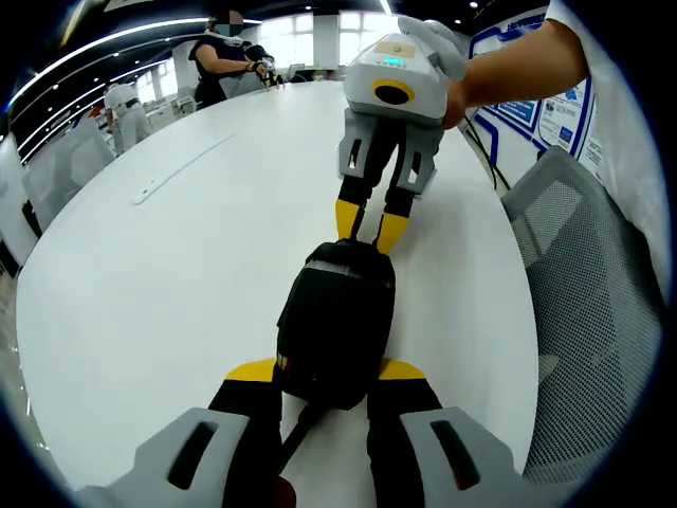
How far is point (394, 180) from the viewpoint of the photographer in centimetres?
17.4

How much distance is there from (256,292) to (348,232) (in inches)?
3.67

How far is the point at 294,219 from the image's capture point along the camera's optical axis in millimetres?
237

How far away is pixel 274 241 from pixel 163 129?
101.8 centimetres

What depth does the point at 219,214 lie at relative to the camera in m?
0.245

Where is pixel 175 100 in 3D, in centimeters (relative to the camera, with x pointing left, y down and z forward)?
(308.7, -308.5, 266.8)

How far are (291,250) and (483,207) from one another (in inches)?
11.11

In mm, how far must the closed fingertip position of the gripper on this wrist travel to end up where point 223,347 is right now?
92

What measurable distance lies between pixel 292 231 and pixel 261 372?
159 millimetres

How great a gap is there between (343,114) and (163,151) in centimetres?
53.1

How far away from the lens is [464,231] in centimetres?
23.8

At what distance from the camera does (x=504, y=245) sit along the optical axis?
0.743ft

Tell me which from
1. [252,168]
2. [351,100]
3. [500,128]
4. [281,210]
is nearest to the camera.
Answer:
[351,100]

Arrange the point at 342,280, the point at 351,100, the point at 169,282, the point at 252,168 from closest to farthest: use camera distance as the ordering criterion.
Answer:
the point at 342,280 → the point at 351,100 → the point at 169,282 → the point at 252,168

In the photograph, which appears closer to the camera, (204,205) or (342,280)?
(342,280)

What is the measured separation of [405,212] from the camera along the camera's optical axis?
7.02 inches

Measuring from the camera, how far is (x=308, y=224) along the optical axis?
233mm

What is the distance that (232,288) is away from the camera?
0.179 m

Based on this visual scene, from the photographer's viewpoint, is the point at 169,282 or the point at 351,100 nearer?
the point at 351,100

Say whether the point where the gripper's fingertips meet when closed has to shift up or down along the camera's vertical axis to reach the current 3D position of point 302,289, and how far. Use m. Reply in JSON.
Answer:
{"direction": "up", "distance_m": 0.047}

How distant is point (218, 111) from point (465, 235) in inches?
39.21

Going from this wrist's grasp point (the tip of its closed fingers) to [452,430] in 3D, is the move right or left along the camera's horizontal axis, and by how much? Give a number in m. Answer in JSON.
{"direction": "right", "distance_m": 0.034}

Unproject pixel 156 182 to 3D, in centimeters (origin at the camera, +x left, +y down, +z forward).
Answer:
(34.7, -14.9, 31.6)

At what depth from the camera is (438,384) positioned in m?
0.130

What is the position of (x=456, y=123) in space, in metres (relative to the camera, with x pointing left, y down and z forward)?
(-0.117, -0.129, 0.161)

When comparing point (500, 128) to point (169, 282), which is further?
point (500, 128)

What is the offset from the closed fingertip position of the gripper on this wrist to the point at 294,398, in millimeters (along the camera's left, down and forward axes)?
(29, 33, 9)
